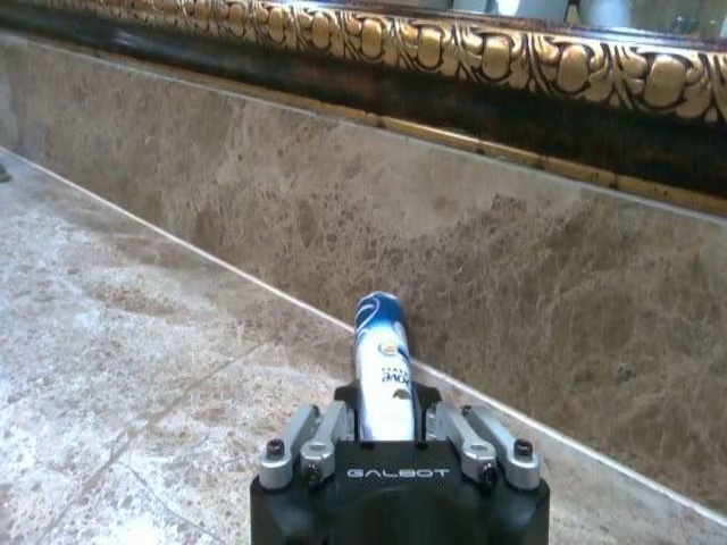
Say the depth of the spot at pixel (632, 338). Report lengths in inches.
The distance from the camera to the spot at pixel (632, 338) is 8.3 inches.
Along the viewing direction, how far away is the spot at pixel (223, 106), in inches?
Along the camera's viewing axis, the spot at pixel (223, 106) is 12.8 inches out.
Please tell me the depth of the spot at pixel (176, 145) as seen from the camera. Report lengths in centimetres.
Relative to the camera, the spot at pixel (176, 145) sits at a depth of 36.5 centimetres.
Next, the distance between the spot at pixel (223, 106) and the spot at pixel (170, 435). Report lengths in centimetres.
Straight-line distance, the spot at pixel (223, 106) to the spot at pixel (170, 435): 21.6 centimetres.
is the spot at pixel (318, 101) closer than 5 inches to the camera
nope
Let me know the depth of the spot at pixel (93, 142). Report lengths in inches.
The distance between the lens and the spot at pixel (93, 142) is 17.1 inches.
